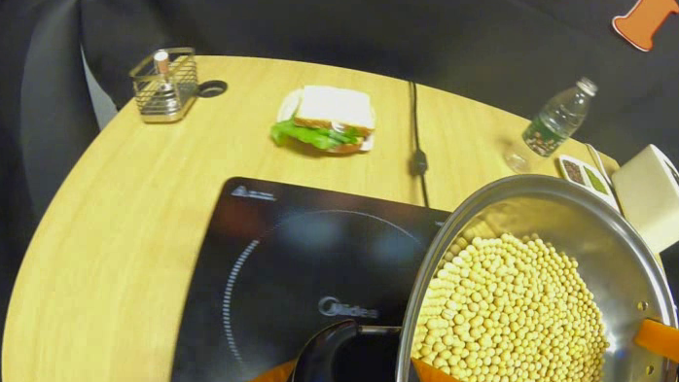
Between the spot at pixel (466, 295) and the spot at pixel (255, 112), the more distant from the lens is the spot at pixel (255, 112).
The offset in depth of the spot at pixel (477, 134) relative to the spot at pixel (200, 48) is -13.4 centimeters.
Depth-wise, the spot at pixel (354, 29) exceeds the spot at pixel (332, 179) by 17.3 centimeters.
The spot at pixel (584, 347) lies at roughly 16.4 centimeters from the camera.
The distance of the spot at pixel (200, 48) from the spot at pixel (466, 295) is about 74.2 centimeters.
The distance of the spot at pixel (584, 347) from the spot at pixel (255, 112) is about 52.3 centimeters.
